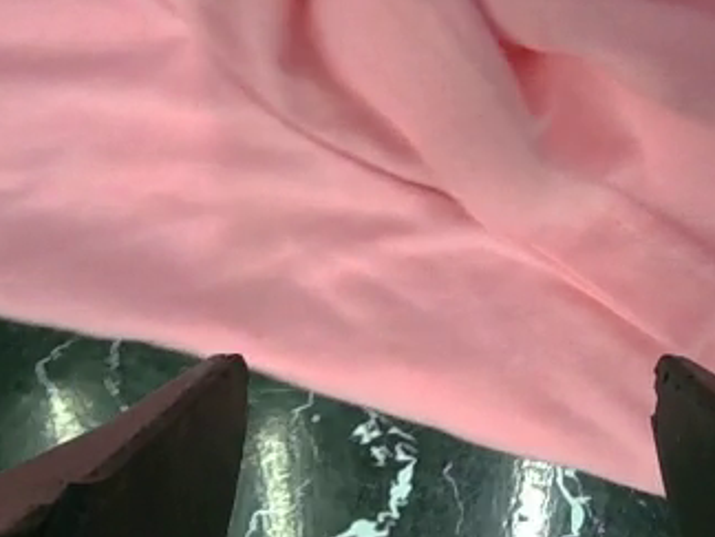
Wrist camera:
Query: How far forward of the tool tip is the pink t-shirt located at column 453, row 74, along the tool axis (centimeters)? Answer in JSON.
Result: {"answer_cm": 6.4}
